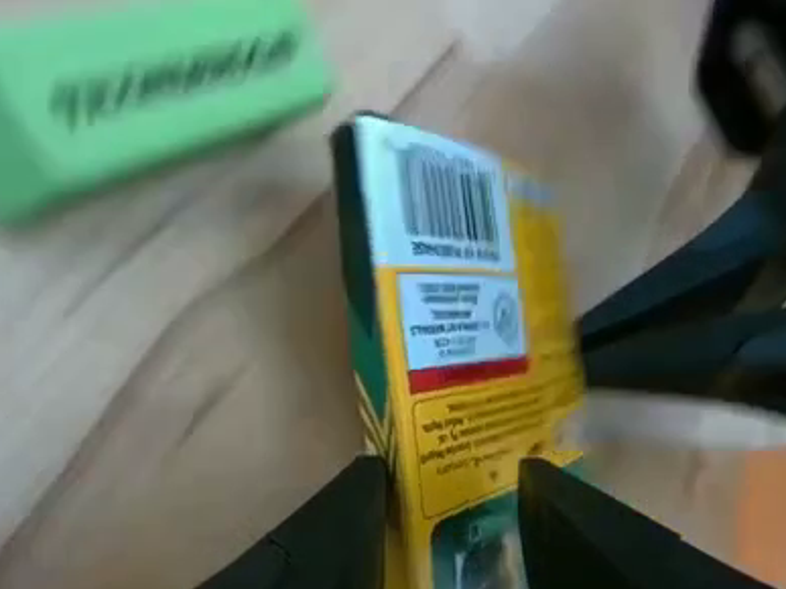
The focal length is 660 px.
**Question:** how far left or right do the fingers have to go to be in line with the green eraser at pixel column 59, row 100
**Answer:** Left 5.3 centimetres

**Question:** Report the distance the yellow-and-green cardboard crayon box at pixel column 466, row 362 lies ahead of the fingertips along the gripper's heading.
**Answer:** 1.1 centimetres

